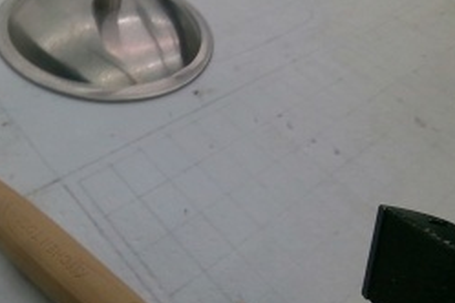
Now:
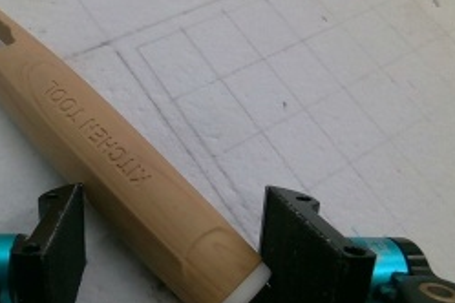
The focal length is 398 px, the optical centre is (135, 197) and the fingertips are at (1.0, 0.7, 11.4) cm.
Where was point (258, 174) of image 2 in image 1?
[169, 263]
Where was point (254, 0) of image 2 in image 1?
[161, 138]
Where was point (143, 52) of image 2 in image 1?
[83, 184]
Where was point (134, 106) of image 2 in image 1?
[78, 223]
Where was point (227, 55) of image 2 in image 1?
[143, 180]
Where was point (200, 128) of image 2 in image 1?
[125, 235]
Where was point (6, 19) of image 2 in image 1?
out of view
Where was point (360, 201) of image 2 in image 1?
[243, 275]
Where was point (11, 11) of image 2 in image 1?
out of view
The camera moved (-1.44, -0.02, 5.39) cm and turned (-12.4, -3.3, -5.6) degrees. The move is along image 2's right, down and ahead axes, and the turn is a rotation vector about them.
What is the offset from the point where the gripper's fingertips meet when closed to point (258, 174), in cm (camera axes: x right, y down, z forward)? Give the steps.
Same point in image 1: (169, 263)
Lens distortion: small
Without the rotation = (169, 263) rotated by (12.4, 3.3, 5.6) degrees = (189, 181)
Parallax in x = 189 - 258 = -69 px
Pixels from centre = 189 - 135 = 54 px
Depth = (focal length * move right - pixels from centre * move ahead) / parallax = (398 * (-1.44) - 54 * 5.39) / (-69) = (-573.12 - 291.06) / (-69) = -864.18 / (-69) = 12.5 cm
Right of the camera = (x - centre x) * depth / focal length = (258 - 135) * 12.5 / 398 = 3.9 cm
Down from the camera = (y - centre y) * depth / focal length = (174 - 197) * 12.5 / 398 = -0.7 cm
Offset = (right, down, depth) - fingertips = (3.9, -0.7, 12.5) - (1.0, 0.7, 11.4) = (2.9, -1.4, 1.1) cm
Between the fingers? no
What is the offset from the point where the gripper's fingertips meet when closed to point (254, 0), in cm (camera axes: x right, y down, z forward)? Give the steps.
Same point in image 1: (161, 138)
Lens distortion: small
Without the rotation = (161, 138) rotated by (12.4, 3.3, 5.6) degrees = (197, 49)
Parallax in x = 197 - 254 = -57 px
Pixels from centre = 197 - 135 = 62 px
Depth = (focal length * move right - pixels from centre * move ahead) / parallax = (398 * (-1.44) - 62 * 5.39) / (-57) = (-573.12 - 334.18) / (-57) = -907.3 / (-57) = 15.9 cm
Right of the camera = (x - centre x) * depth / focal length = (254 - 135) * 15.9 / 398 = 4.8 cm
Down from the camera = (y - centre y) * depth / focal length = (0 - 197) * 15.9 / 398 = -7.9 cm
Offset = (right, down, depth) - fingertips = (4.8, -7.9, 15.9) - (1.0, 0.7, 11.4) = (3.8, -8.6, 4.5) cm
Between the fingers? no
